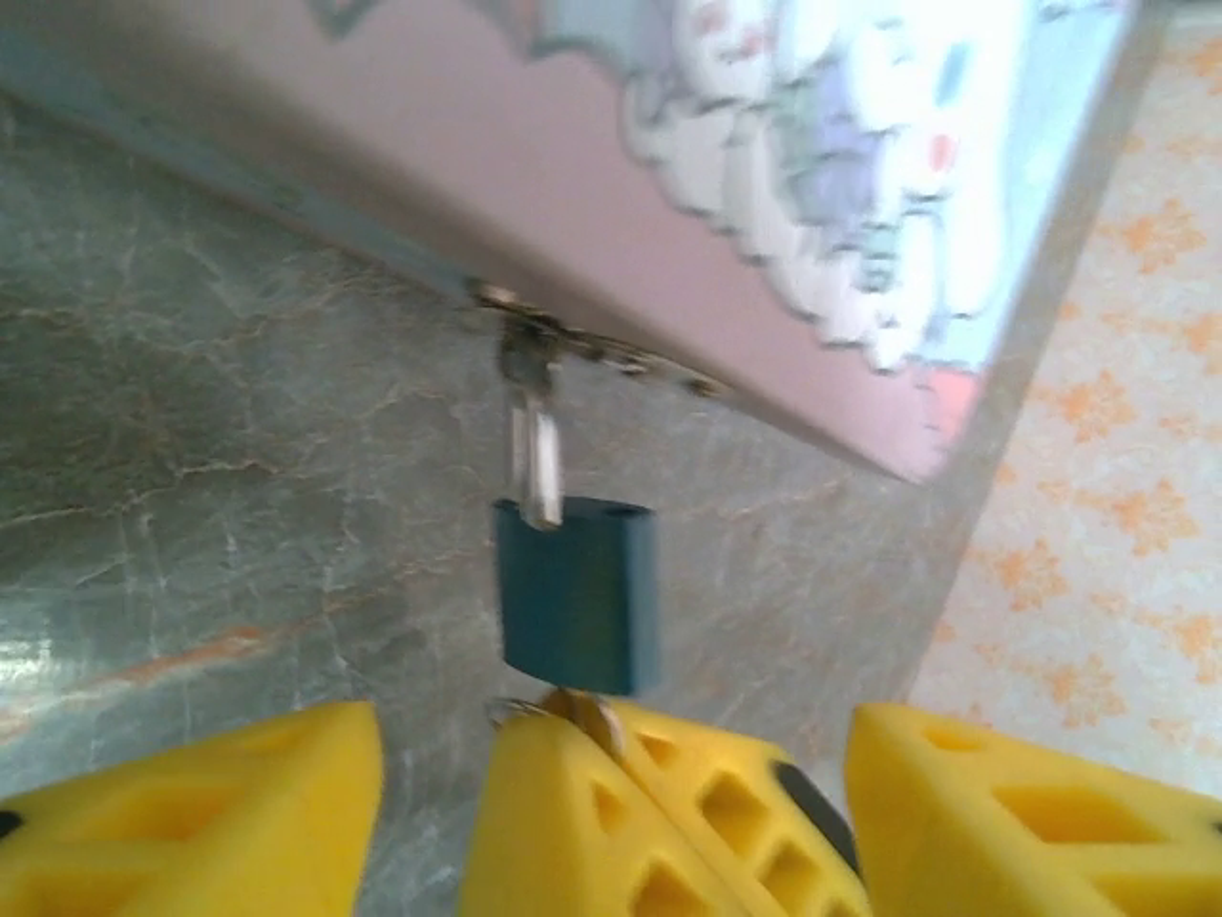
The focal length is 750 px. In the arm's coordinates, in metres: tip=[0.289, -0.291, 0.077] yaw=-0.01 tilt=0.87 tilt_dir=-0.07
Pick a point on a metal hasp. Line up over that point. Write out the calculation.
Metal hasp: at (531, 348)
Where the gripper would land: (526, 682)
Error right in the picture ≈ 0.009 m
Error up in the picture ≈ 0.044 m
Picture right, in the arm's axes = (cos(yaw), sin(yaw)) = (cos(-0.01), sin(-0.01)) = (1.000, -0.010)
Picture up, in the arm's axes = (-sin(yaw), cos(yaw)) = (0.010, 1.000)
Move = error right × picture right + error up × picture up = 0.009 × (1.000, -0.010) + 0.044 × (0.010, 1.000) = (0.009, 0.044) m
Goal = tip + move = (0.289, -0.291) + (0.009, 0.044) = (0.298, -0.247) m
Distance to move = √(0.009² + 0.044²) = 0.045 m
Lined up before the move (within 0.02 m)? 0.045 ≥ 0.02, so no
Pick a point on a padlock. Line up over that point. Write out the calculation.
Padlock: at (577, 593)
Where the gripper would land: (526, 682)
Error right in the picture ≈ 0.005 m
Error up in the picture ≈ 0.015 m
Picture right, in the arm's axes = (cos(yaw), sin(yaw)) = (cos(-0.01), sin(-0.01)) = (1.000, -0.010)
Picture up, in the arm's axes = (-sin(yaw), cos(yaw)) = (0.010, 1.000)
Move = error right × picture right + error up × picture up = 0.005 × (1.000, -0.010) + 0.015 × (0.010, 1.000) = (0.005, 0.015) m
Goal = tip + move = (0.289, -0.291) + (0.005, 0.015) = (0.294, -0.276) m
Distance to move = √(0.005² + 0.015²) = 0.016 m
Lined up before the move (within 0.02 m)? 0.016 < 0.02, so yes
